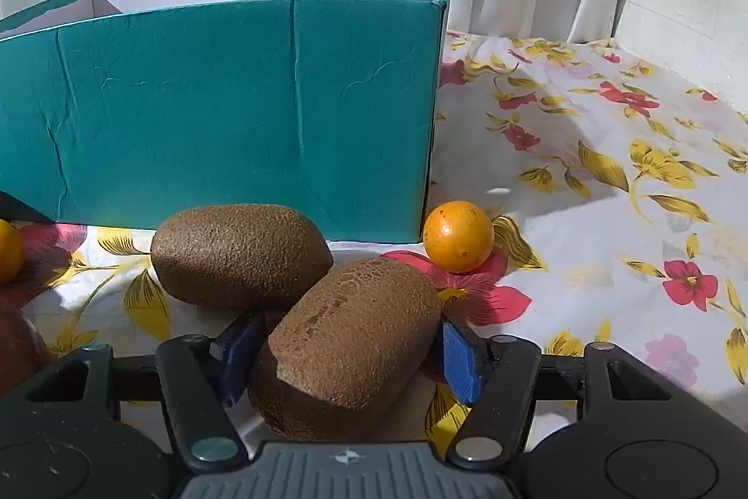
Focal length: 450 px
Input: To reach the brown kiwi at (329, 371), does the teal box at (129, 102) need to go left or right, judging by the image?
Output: right
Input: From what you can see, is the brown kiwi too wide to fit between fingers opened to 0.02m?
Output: yes
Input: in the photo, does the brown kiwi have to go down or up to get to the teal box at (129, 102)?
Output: up
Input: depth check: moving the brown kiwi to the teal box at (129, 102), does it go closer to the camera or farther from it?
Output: farther
